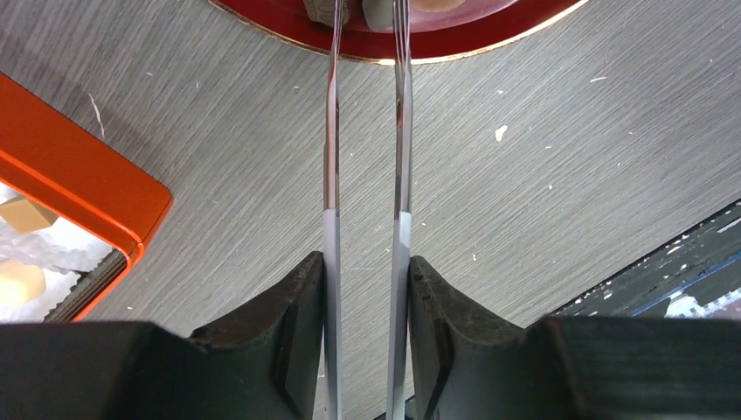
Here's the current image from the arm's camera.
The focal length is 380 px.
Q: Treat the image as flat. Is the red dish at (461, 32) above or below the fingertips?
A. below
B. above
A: B
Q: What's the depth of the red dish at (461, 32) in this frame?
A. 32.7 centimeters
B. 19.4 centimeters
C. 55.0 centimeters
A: B
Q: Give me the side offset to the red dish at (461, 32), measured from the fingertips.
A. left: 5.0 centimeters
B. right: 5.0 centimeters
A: B
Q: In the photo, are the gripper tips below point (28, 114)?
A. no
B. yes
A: B
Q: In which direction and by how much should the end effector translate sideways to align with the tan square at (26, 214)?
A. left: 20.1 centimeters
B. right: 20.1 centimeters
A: A
